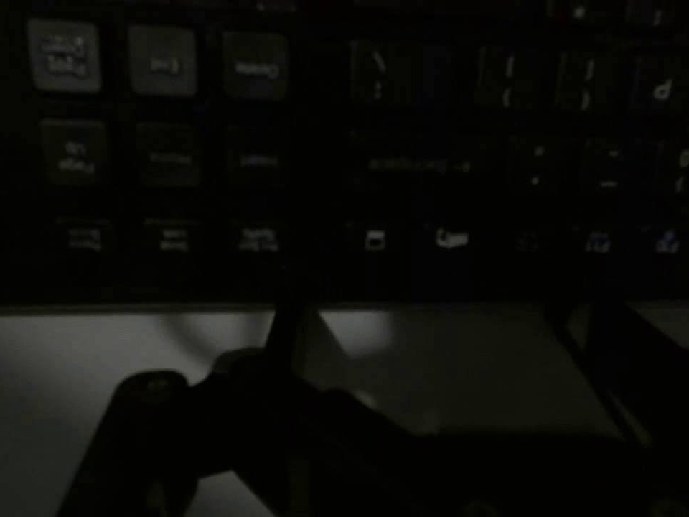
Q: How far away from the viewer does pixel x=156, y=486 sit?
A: Somewhere near 8.1 cm.
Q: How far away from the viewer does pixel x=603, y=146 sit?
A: Somewhere near 12.5 cm.
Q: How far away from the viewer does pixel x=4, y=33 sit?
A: Somewhere near 10.4 cm.
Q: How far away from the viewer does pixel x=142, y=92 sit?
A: Somewhere near 11.0 cm.
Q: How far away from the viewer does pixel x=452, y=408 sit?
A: Somewhere near 17.0 cm.
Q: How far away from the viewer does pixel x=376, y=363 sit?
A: Somewhere near 16.2 cm.
